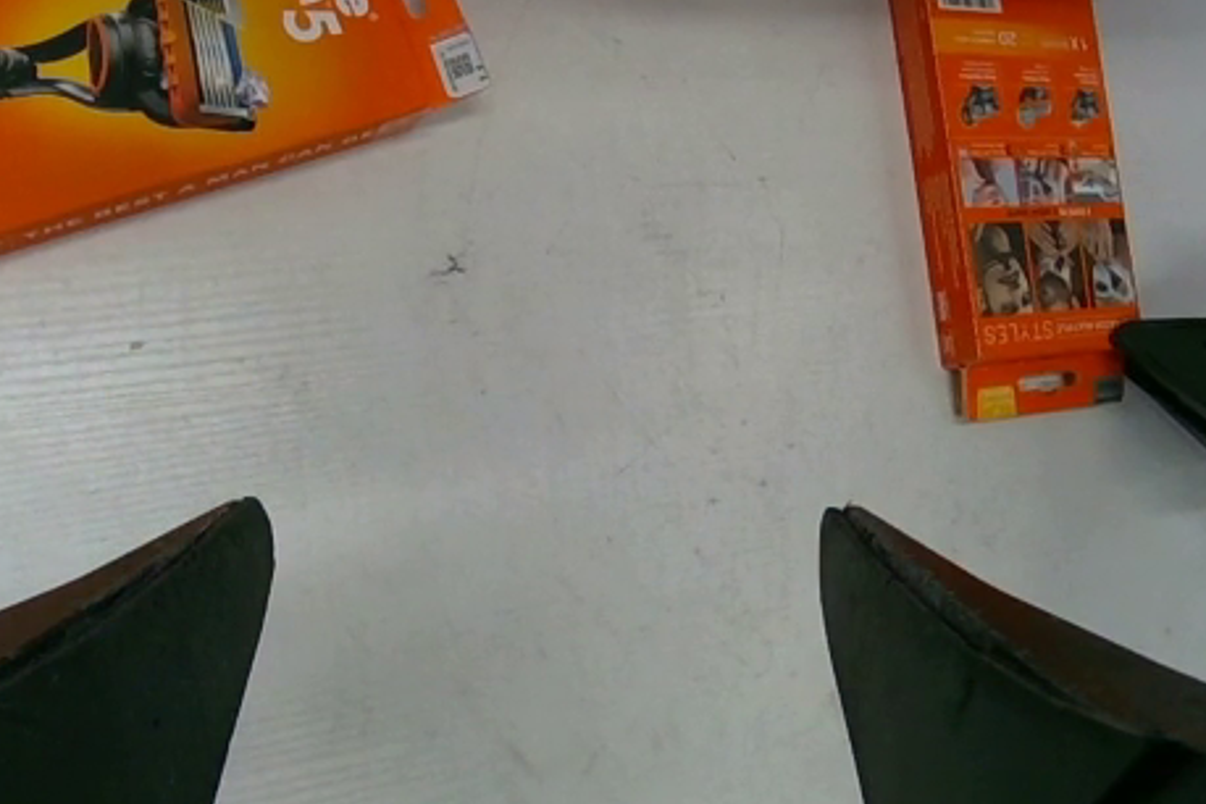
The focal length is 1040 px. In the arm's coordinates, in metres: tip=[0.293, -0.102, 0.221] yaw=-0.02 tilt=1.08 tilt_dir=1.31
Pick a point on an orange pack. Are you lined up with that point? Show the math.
Orange pack: at (19, 61)
Going straight down, the gripper lands at: (322, 537)
Gap right in the image ≈ -0.097 m
Gap up in the image ≈ 0.135 m
Image right, in the arm's axes = (cos(yaw), sin(yaw)) = (cos(-0.02), sin(-0.02)) = (1.000, -0.020)
Image up, in the arm's axes = (-sin(yaw), cos(yaw)) = (0.020, 1.000)
Move = gap right * image right + gap up * image up = -0.097 * (1.000, -0.020) + 0.135 * (0.020, 1.000) = (-0.094, 0.137) m
New position = tip + move = (0.293, -0.102) + (-0.094, 0.137) = (0.199, 0.035) m
Distance to move = sqrt((-0.094)^2 + 0.137^2) = 0.166 m
Lined up (within 0.02 m)? 0.166 >= 0.02, so no
